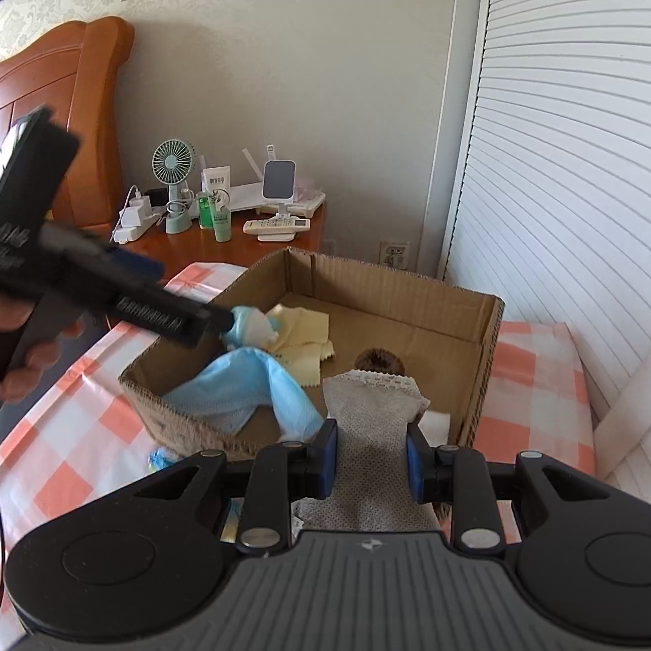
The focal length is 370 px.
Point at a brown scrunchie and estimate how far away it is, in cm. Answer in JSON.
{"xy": [377, 360], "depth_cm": 34.3}
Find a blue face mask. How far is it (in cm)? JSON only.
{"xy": [243, 378], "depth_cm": 28.3}
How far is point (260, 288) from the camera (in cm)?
39.1
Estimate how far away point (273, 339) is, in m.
0.339
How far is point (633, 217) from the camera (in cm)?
31.1
